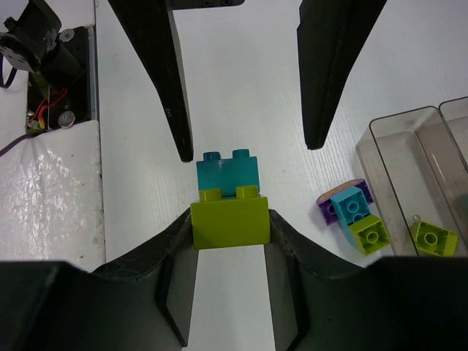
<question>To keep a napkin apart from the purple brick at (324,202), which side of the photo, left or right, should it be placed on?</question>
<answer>left</answer>
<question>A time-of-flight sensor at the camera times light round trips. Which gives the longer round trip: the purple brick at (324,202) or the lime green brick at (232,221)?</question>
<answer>the purple brick</answer>
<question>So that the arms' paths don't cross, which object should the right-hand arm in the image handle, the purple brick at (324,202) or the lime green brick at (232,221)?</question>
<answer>the purple brick</answer>
